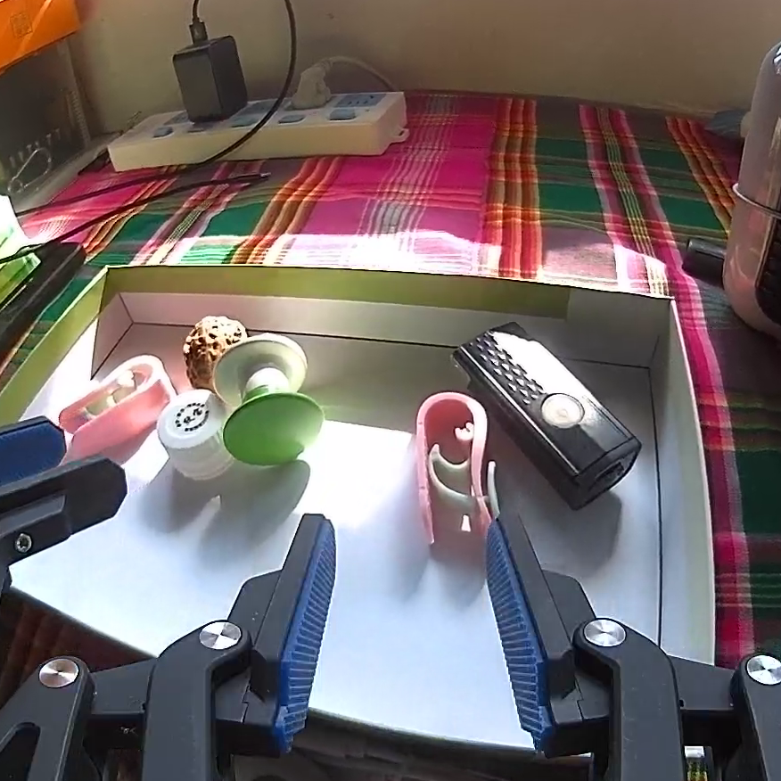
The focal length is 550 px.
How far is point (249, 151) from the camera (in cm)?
37.1
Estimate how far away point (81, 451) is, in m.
0.185
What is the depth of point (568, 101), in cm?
41.3
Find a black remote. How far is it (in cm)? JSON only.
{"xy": [579, 448], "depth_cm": 15.2}
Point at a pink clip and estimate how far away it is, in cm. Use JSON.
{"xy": [456, 484], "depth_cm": 16.2}
